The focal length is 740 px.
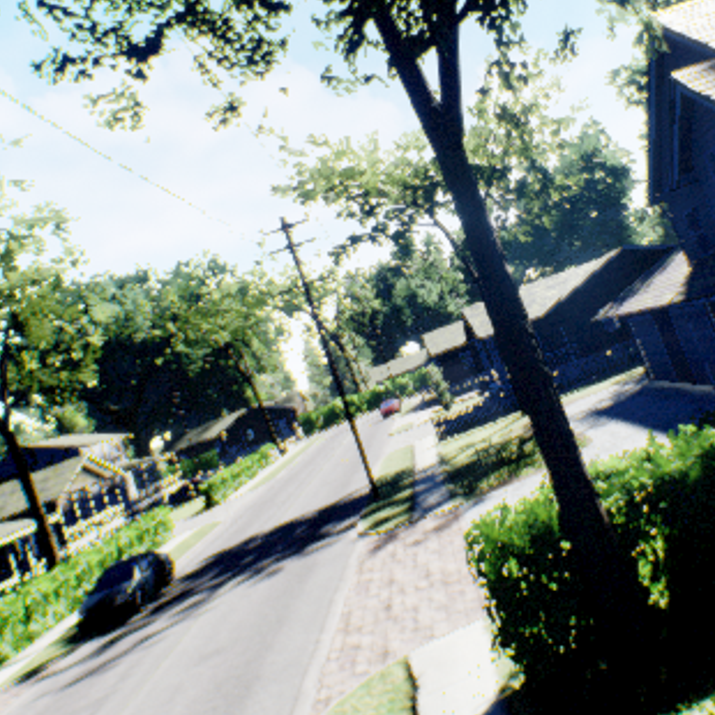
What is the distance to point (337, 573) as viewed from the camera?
21.8 metres

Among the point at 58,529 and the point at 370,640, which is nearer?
the point at 370,640

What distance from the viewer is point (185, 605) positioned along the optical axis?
26.3 metres

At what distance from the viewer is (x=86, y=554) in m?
36.2

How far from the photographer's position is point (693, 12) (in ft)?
58.0

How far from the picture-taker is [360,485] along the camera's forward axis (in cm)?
3740

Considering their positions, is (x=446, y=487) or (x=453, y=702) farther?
(x=446, y=487)

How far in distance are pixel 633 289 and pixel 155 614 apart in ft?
72.6

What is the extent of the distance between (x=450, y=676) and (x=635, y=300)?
20.5 meters

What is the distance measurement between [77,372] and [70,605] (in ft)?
51.2

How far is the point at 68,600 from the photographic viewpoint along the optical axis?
33.6 m

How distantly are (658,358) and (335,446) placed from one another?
41153 mm

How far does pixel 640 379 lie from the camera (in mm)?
34353

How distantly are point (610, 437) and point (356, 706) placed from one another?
14752 millimetres

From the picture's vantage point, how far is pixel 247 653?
1810 centimetres

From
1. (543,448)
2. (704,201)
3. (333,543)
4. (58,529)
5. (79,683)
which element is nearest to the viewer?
(543,448)

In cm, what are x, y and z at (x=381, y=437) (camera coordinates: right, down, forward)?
(237, 566, 5931)

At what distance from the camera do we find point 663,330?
2846cm

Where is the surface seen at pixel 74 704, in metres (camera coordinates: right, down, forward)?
(-6.21, 7.71, 20.22)

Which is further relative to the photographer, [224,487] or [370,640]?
[224,487]

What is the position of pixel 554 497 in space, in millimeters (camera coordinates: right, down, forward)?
(2874, 1921, 10679)

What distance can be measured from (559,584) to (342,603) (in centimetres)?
926

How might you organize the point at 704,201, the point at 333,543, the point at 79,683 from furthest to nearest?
1. the point at 333,543
2. the point at 79,683
3. the point at 704,201
